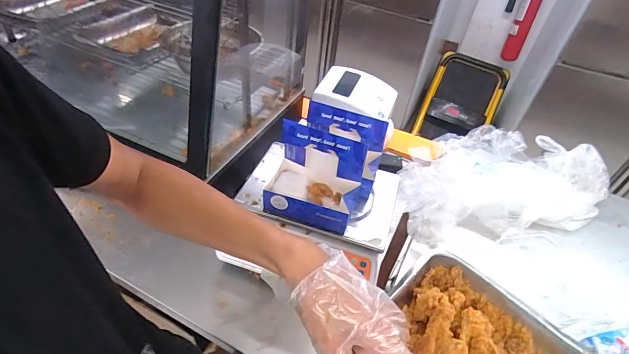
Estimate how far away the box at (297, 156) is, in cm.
70.4
